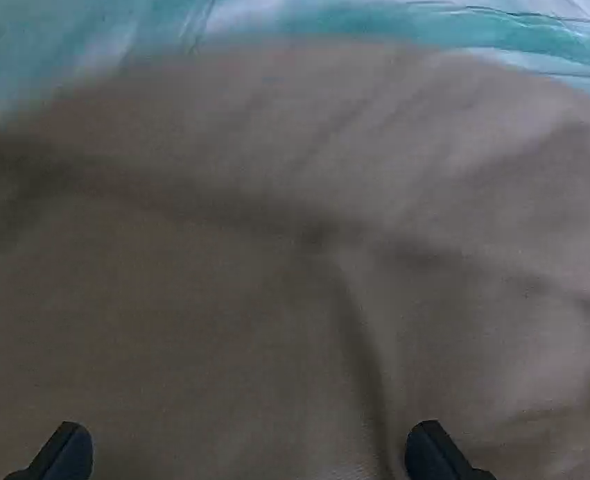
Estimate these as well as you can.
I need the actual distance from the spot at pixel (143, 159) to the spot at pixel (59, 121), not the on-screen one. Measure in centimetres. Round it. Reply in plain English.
The spot at pixel (143, 159) and the spot at pixel (59, 121) are 14 cm apart.
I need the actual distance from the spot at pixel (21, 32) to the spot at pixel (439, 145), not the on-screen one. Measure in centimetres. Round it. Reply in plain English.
The spot at pixel (21, 32) and the spot at pixel (439, 145) are 88 cm apart.
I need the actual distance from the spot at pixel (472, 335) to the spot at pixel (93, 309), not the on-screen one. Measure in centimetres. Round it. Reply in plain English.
The spot at pixel (472, 335) and the spot at pixel (93, 309) are 16 cm apart.
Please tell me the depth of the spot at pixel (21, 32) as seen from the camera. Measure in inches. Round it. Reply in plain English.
The distance between the lens and the spot at pixel (21, 32) is 27 in.
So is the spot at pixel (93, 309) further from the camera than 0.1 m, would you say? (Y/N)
Y
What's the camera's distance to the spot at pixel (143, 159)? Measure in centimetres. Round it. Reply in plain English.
Seen from the camera, the spot at pixel (143, 159) lies at a depth of 25 cm.
